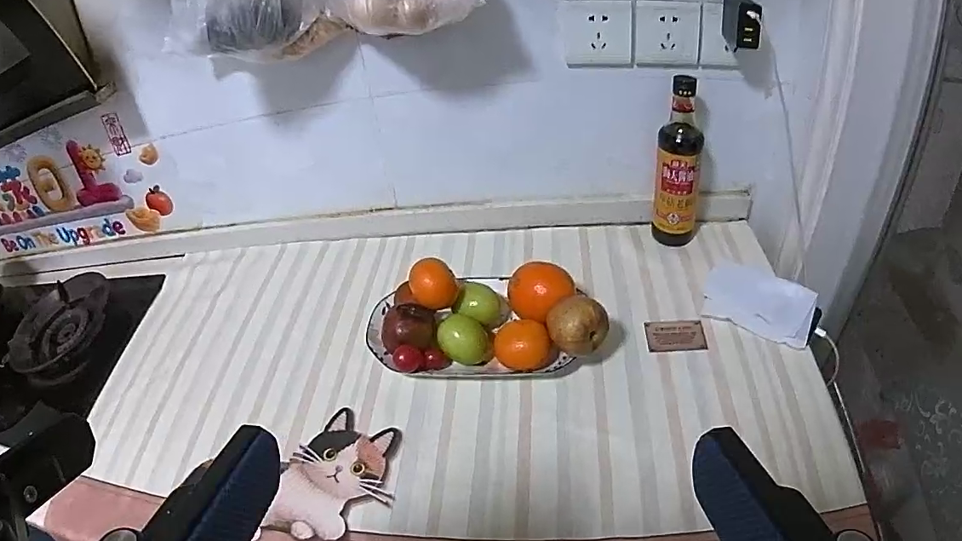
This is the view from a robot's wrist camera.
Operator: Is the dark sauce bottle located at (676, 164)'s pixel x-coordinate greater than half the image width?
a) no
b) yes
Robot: b
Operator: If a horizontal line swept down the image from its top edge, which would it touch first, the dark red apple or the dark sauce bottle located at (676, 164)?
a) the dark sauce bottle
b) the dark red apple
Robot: a
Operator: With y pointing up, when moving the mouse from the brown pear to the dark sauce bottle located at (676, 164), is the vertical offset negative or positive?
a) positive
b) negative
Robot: a
